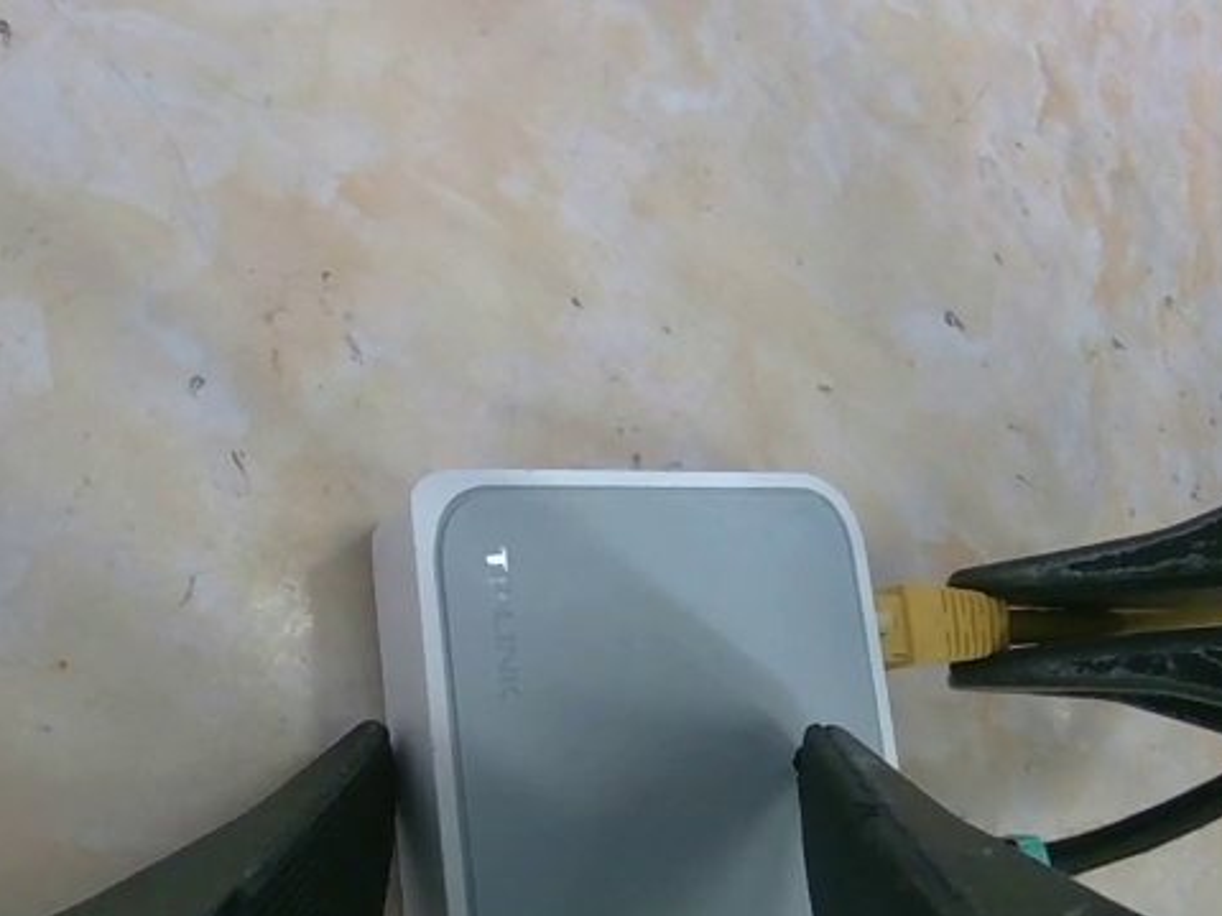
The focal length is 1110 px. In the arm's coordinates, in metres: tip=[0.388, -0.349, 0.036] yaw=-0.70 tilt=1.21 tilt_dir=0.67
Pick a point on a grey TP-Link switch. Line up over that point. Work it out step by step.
Grey TP-Link switch: pixel (628, 600)
Spot straight below the gripper: (602, 755)
Error right in the image ~ -0.001 m
Error up in the image ~ 0.020 m
Image right, in the arm's axes = (cos(yaw), sin(yaw)) = (cos(-0.70), sin(-0.70)) = (0.765, -0.644)
Image up, in the arm's axes = (-sin(yaw), cos(yaw)) = (0.644, 0.765)
Move = error right * image right + error up * image up = -0.001 * (0.765, -0.644) + 0.020 * (0.644, 0.765) = (0.012, 0.016) m
Goal = tip + move = (0.388, -0.349) + (0.012, 0.016) = (0.400, -0.333) m
Distance to move = sqrt(0.012**2 + 0.016**2) = 0.02000 m
Lined up before the move (within 0.02 m)? 0.02000 >= 0.02, so no
